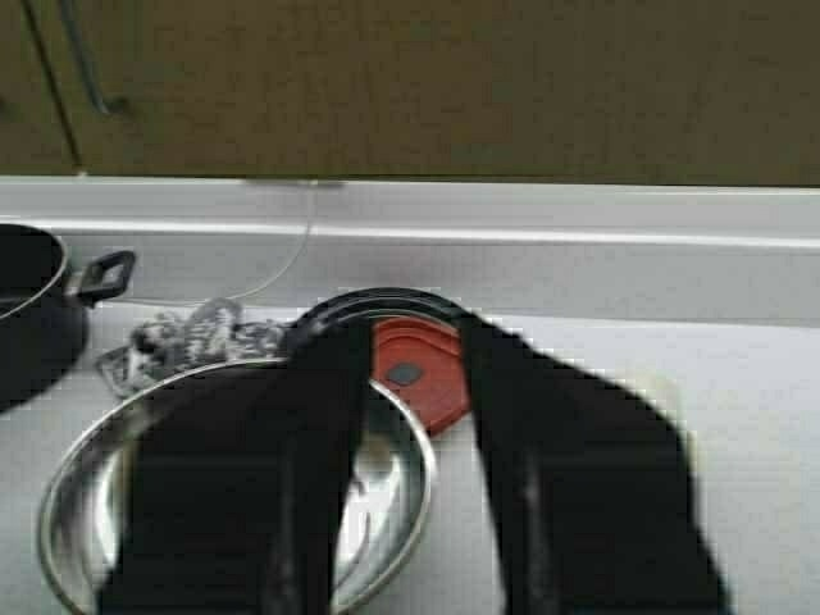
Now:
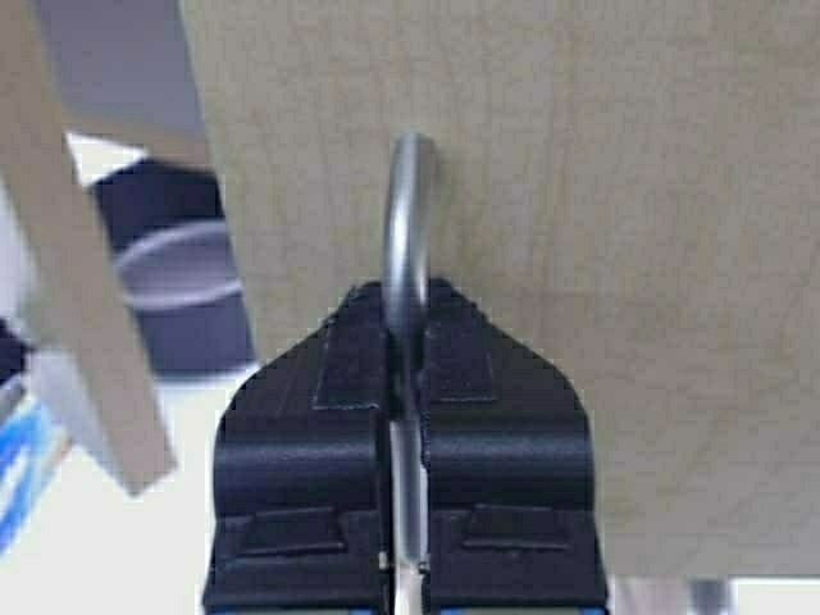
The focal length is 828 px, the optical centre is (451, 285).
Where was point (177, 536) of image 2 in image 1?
out of view
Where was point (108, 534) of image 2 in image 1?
out of view
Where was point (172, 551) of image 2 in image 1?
out of view
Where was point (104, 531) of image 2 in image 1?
out of view
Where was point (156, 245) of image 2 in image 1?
out of view
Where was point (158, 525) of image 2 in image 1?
out of view
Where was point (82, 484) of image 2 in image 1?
out of view
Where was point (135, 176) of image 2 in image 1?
out of view
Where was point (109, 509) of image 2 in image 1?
out of view
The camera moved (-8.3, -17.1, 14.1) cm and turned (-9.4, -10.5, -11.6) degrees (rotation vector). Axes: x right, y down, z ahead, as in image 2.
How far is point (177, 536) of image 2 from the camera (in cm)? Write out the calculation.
Same point in image 1: out of view, so can't triangulate
Estimated depth ≈ 54.5 cm
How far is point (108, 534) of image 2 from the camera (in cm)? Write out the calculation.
Same point in image 1: out of view, so can't triangulate
Estimated depth ≈ 54.3 cm
